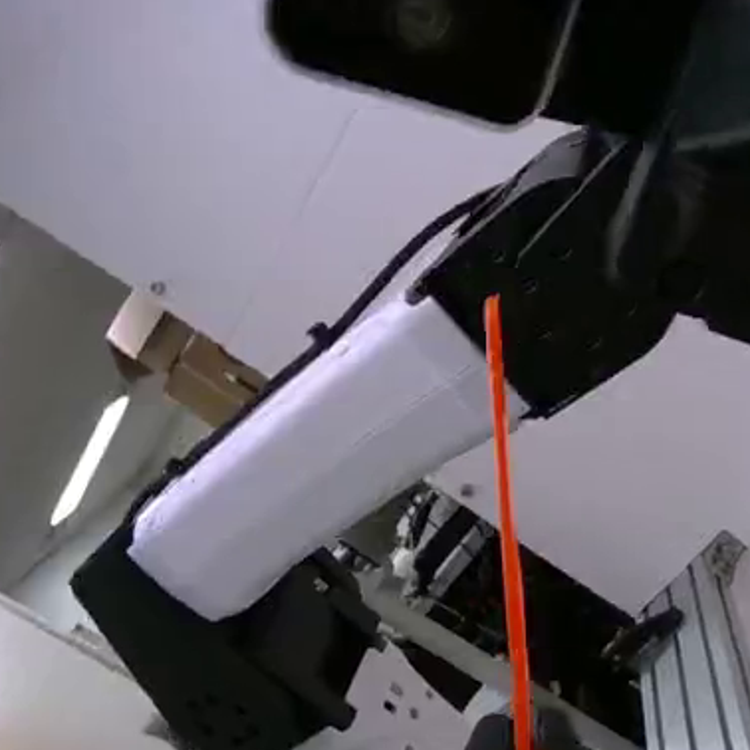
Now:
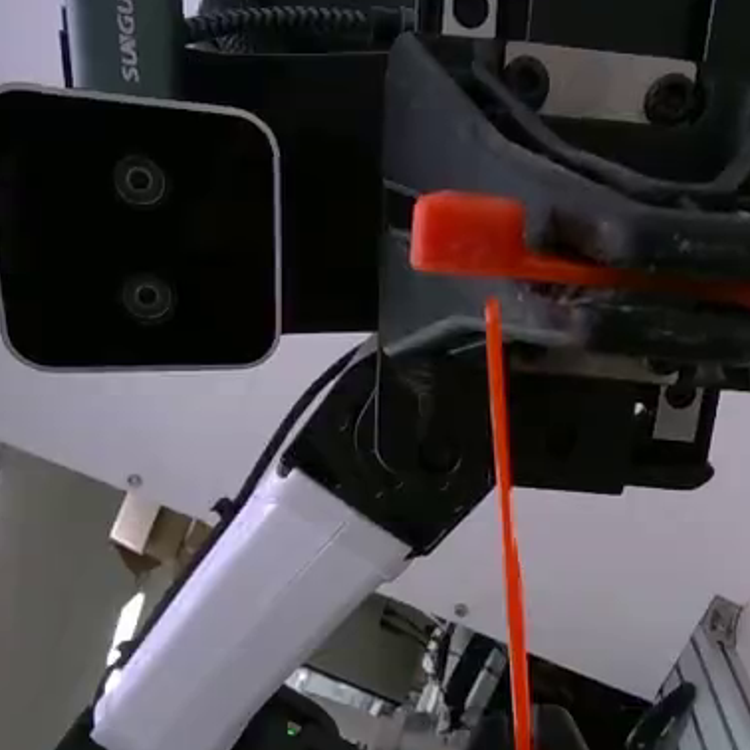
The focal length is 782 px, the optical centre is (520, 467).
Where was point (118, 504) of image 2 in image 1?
[119, 304]
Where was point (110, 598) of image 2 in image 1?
[93, 398]
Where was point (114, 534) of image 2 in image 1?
[110, 334]
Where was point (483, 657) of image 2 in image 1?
[461, 533]
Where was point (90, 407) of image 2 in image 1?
[123, 198]
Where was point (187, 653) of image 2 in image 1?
[237, 498]
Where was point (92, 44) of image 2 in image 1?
moved
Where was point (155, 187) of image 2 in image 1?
moved
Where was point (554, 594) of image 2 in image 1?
[564, 494]
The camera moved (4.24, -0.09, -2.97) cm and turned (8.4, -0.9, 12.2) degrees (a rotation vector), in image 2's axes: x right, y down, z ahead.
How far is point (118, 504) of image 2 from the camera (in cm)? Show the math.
Match in image 1: (119, 304)
Lens distortion: small
Without the rotation = (119, 304) rotated by (-8.4, 0.9, -12.2) degrees = (126, 506)
Disparity in x = 126 - 118 = 8 px, too small to triangulate
Depth ≈ 344.7 cm
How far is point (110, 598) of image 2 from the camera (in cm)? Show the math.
Match in image 1: (93, 398)
Lens distortion: small
Without the rotation = (93, 398) rotated by (-8.4, 0.9, -12.2) degrees = (113, 602)
Disparity in y = 602 - 598 = 4 px, too small to triangulate
Depth ≈ 357.3 cm
